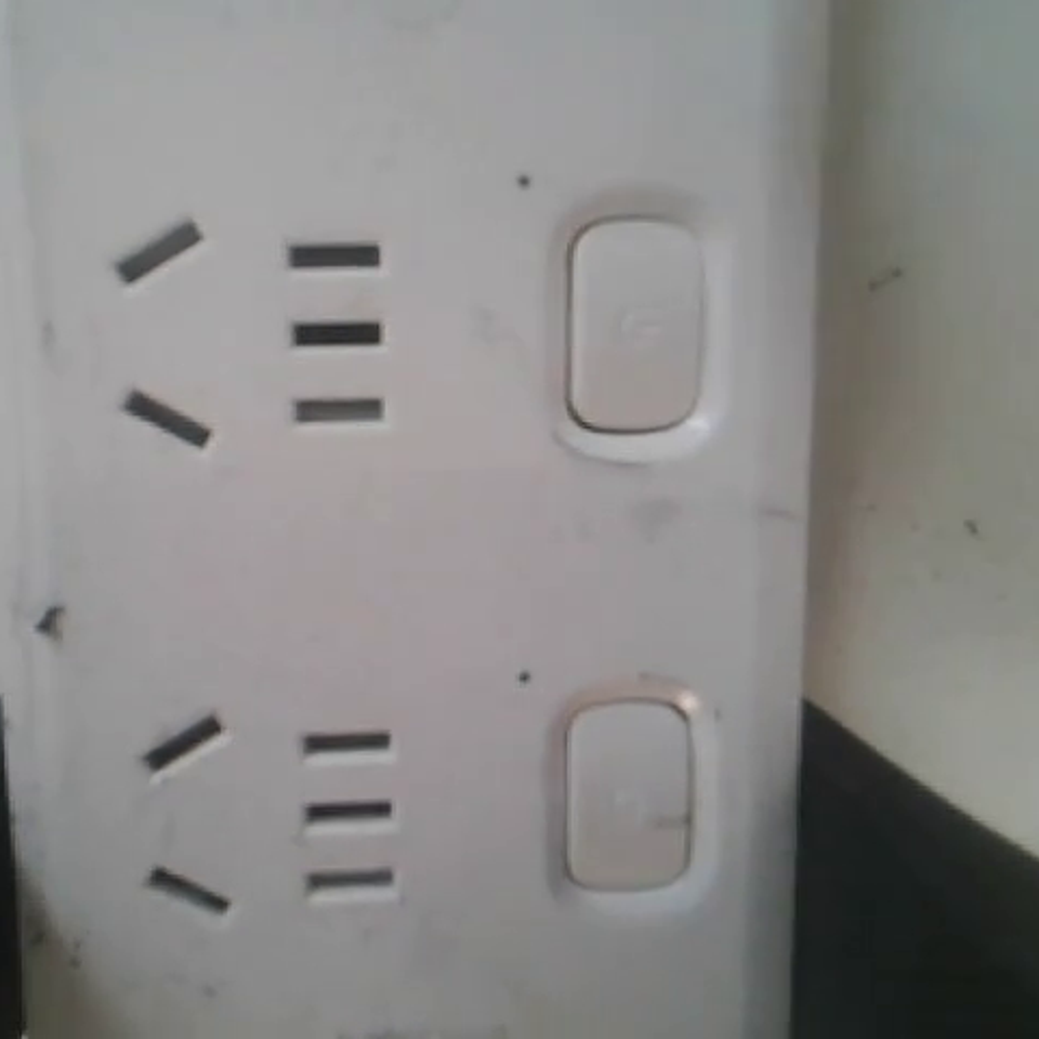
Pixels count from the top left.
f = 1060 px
the switch at (635, 269) real width	1.0 centimetres.
the switch at (635, 269) tip-to-tip length	1.6 centimetres.
distance from camera to the switch at (635, 269)	8.1 centimetres.
